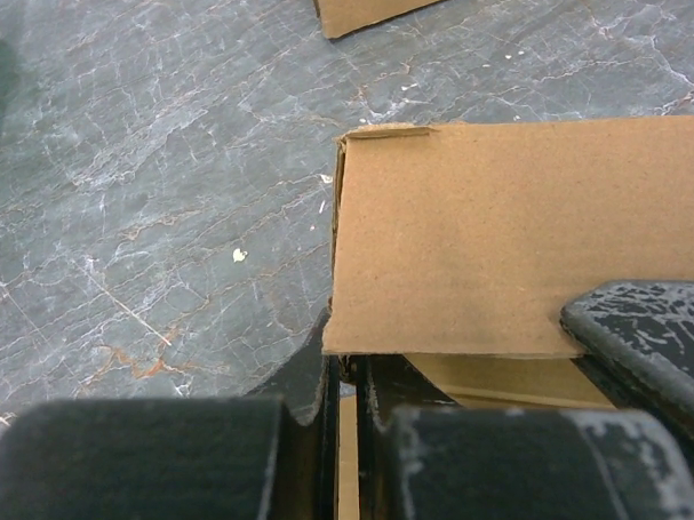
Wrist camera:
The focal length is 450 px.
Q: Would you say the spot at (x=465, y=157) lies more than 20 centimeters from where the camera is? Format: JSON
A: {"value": false}
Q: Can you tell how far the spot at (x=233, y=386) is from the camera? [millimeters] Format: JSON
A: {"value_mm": 205}
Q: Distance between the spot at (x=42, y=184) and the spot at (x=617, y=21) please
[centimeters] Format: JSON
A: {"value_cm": 36.2}
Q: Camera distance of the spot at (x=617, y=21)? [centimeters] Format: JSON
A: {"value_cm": 24.4}
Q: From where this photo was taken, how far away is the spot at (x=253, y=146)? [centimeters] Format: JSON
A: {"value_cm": 26.6}
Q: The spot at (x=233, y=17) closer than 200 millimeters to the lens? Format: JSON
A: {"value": false}
